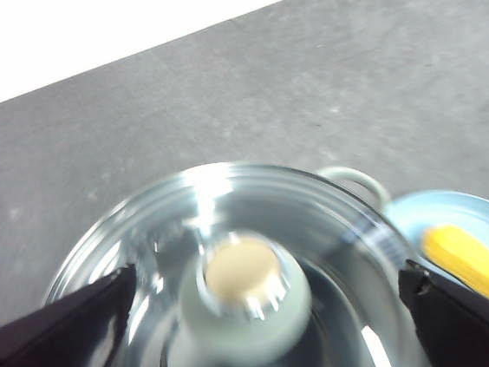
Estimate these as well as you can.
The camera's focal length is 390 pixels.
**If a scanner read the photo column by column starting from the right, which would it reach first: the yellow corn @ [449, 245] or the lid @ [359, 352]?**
The yellow corn.

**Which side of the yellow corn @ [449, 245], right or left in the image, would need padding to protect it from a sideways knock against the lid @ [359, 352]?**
Left.

